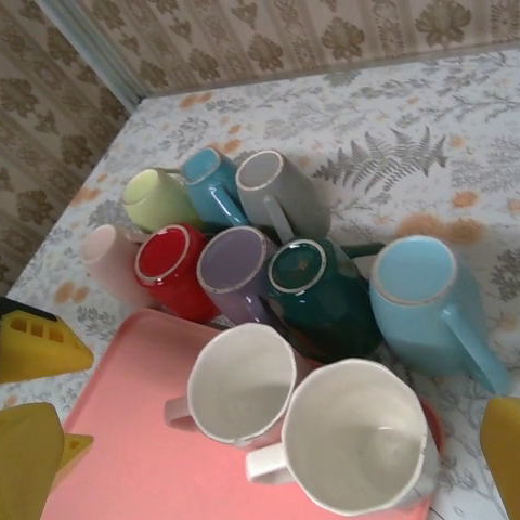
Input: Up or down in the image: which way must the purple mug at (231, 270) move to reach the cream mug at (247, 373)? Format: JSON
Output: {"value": "down"}
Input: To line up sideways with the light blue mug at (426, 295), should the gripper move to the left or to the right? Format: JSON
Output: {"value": "right"}
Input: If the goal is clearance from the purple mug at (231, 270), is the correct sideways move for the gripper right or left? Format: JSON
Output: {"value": "right"}
